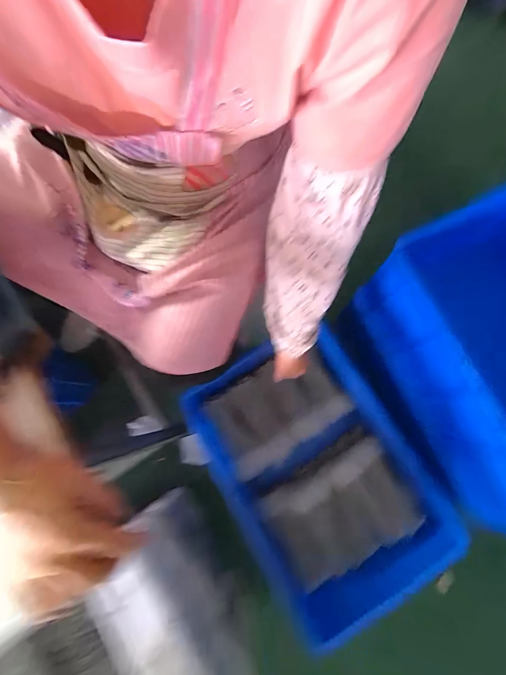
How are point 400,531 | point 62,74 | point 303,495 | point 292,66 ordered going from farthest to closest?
point 303,495 > point 400,531 > point 62,74 > point 292,66

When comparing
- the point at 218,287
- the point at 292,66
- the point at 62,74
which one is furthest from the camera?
the point at 218,287

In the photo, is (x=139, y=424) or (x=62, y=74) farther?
(x=139, y=424)

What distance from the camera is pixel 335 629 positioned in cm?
61.8

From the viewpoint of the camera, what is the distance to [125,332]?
0.510 metres

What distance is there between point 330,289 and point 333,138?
0.693 feet

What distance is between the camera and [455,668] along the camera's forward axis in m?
0.831

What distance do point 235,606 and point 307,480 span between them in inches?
13.47

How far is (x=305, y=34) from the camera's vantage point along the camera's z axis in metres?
0.154

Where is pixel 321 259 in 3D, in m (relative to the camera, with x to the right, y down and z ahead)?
(0.082, -0.094, 0.345)

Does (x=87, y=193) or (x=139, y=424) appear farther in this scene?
(x=139, y=424)

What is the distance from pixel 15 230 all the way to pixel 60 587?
0.459 m

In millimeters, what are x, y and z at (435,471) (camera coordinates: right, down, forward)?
(410, 301, 644)

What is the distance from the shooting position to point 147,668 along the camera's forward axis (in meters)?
0.395

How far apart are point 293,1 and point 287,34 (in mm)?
13

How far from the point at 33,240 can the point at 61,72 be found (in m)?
0.336

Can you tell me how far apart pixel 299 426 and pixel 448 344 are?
1.385 ft

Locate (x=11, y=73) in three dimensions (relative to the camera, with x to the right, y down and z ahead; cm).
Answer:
(-16.8, -18.4, 20.0)

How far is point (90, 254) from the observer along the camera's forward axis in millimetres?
481

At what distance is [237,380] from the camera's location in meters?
0.791

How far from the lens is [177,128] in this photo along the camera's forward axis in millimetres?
219

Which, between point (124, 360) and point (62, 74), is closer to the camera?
point (62, 74)

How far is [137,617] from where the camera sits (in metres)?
0.424
